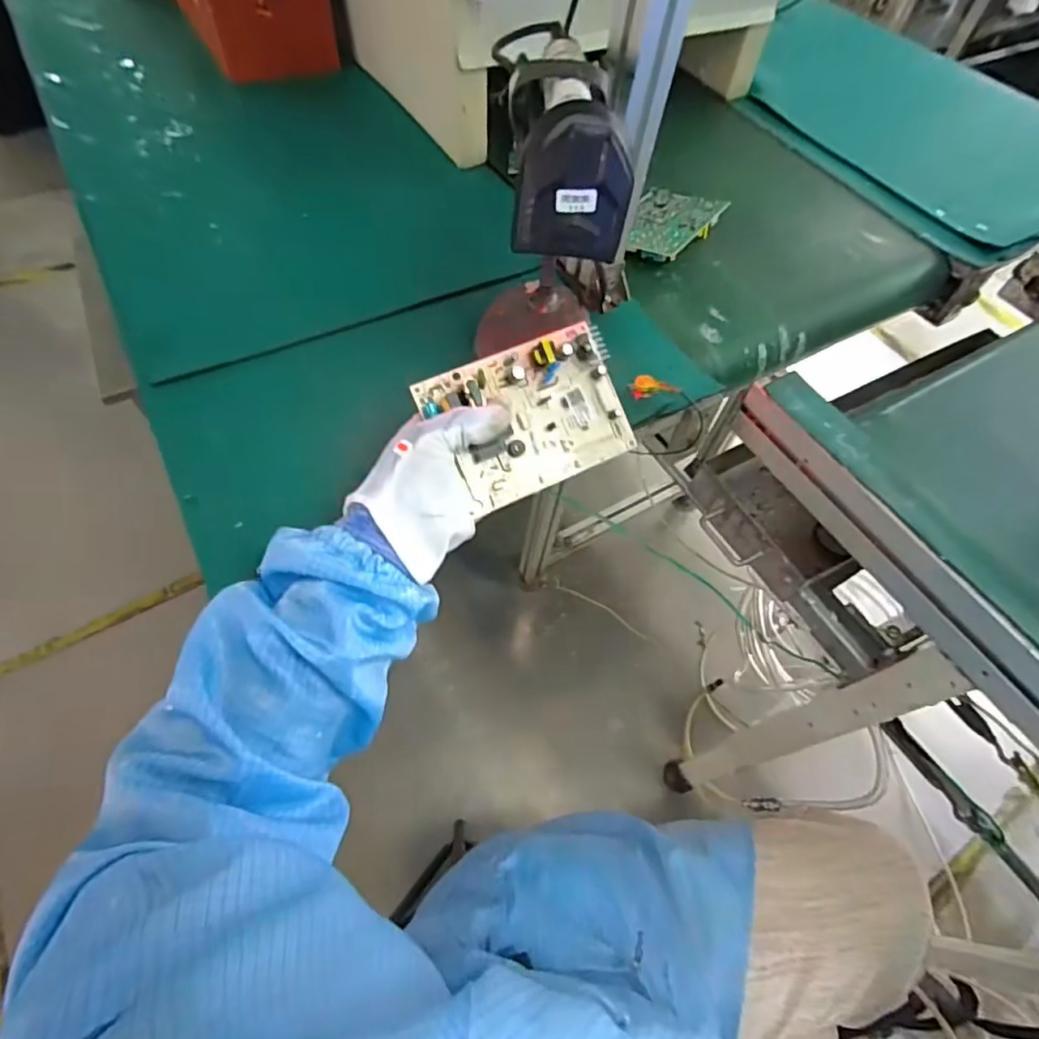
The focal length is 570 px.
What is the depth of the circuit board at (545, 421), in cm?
39.9
